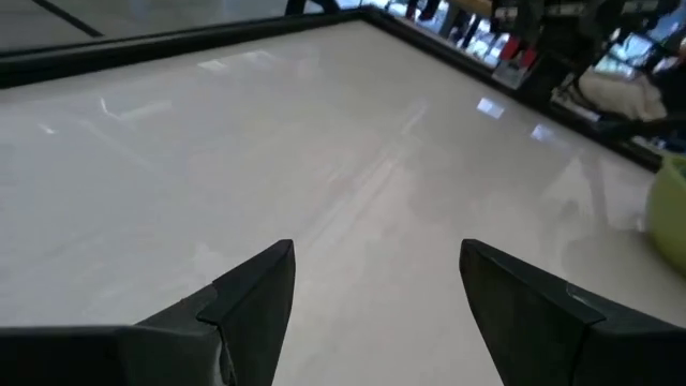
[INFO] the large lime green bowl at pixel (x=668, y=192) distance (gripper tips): 44 cm
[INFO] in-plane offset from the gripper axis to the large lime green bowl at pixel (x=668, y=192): 35 cm to the right, 7 cm down
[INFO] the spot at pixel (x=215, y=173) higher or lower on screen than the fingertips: higher
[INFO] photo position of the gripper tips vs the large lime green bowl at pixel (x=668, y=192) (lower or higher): lower
